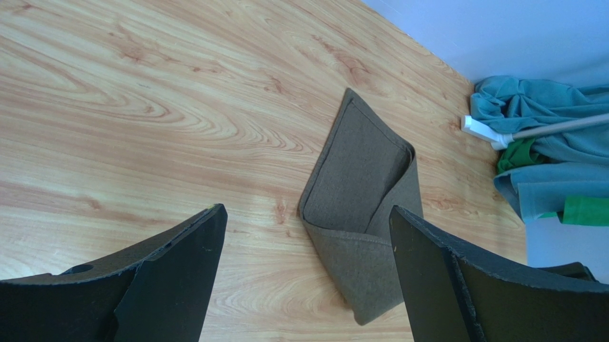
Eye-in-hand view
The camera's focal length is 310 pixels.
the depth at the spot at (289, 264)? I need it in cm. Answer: 42 cm.
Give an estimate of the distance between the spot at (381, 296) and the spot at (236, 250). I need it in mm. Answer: 229 mm.
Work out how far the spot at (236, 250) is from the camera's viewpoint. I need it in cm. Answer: 38 cm.
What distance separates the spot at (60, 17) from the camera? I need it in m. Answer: 0.31 m.
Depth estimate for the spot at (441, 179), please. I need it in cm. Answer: 65 cm.
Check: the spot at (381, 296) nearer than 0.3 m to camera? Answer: No.
